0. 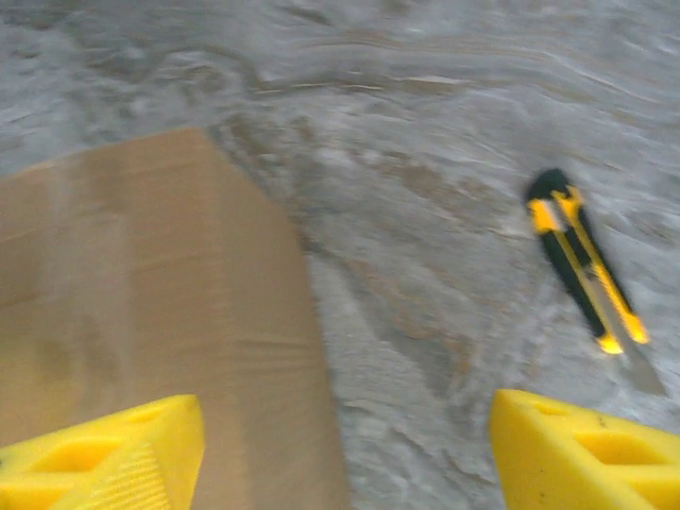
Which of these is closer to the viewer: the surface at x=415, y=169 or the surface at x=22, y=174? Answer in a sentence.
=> That would be the surface at x=22, y=174.
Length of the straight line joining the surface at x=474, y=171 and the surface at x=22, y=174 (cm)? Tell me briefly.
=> Roughly 31.2 cm in a straight line.
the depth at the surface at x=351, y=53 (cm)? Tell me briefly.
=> 39.8 cm or so.
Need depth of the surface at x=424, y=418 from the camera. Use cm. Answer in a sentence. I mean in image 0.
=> It's roughly 31.1 cm from the lens.
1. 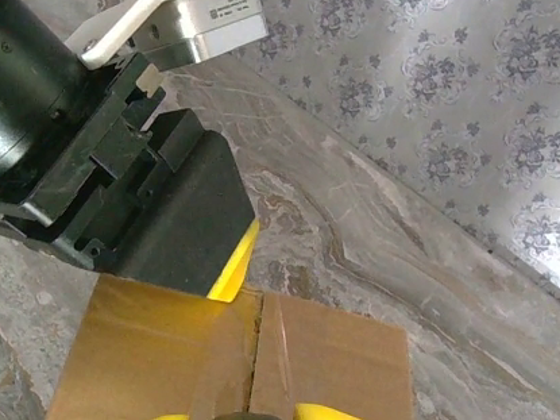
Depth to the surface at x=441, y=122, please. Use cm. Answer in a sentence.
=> The depth is 53.4 cm.
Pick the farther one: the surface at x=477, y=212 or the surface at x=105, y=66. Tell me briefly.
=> The surface at x=477, y=212.
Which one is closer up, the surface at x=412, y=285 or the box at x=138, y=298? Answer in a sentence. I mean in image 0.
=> That's the box at x=138, y=298.
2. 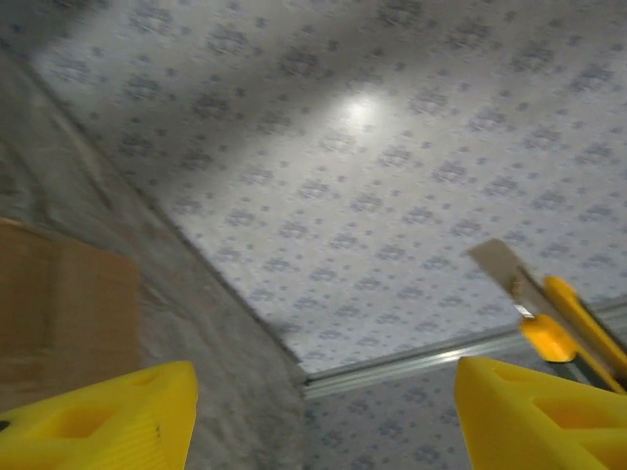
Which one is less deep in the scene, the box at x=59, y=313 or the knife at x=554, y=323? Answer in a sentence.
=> The knife is in front.
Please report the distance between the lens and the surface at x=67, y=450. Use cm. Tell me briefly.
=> Close to 5.6 cm.
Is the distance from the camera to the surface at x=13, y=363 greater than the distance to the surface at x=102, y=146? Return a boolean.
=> False
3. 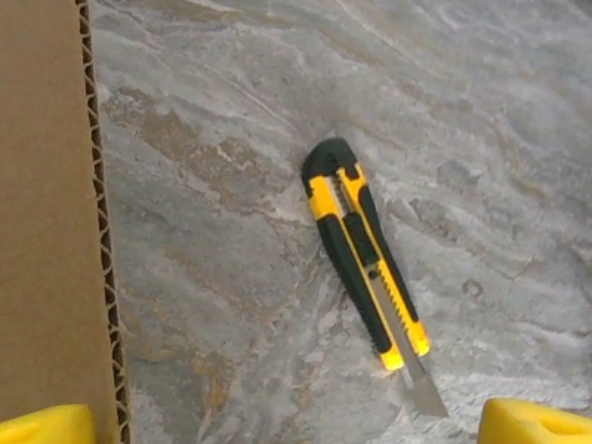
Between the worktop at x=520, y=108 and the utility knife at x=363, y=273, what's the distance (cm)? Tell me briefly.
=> Straight line: 19.2 cm.
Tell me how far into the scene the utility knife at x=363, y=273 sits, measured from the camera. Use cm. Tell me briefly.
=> Around 35.0 cm.
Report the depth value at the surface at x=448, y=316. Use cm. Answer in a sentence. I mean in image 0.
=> The surface at x=448, y=316 sits about 32.6 cm away.
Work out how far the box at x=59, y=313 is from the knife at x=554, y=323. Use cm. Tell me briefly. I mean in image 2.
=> approx 25.3 cm
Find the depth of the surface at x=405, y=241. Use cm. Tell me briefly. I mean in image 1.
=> 51.0 cm.
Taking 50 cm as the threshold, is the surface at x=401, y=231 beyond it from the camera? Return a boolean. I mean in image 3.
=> False
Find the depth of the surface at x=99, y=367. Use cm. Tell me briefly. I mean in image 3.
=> Somewhere near 9.6 cm.
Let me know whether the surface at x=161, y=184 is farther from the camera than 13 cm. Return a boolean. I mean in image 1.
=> True
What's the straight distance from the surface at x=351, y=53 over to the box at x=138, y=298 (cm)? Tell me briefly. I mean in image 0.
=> 31.7 cm or so.
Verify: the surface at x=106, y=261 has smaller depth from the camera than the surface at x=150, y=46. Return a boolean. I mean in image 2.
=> True
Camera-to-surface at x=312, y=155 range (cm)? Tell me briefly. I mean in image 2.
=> About 54.9 cm.
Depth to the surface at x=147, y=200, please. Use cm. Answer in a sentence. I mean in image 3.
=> The surface at x=147, y=200 sits about 33.4 cm away.
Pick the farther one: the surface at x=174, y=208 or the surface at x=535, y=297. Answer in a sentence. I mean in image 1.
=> I'd go with the surface at x=535, y=297.
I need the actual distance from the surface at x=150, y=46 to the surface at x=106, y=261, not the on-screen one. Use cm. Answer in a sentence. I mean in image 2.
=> It comes to 31.6 cm.
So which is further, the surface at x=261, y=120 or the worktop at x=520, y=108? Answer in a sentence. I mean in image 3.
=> I think the worktop at x=520, y=108.
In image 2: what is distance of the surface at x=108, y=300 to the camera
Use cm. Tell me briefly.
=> 25.5 cm from the camera.
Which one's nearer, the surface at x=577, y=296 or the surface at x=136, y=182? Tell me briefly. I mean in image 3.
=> Closer: the surface at x=136, y=182
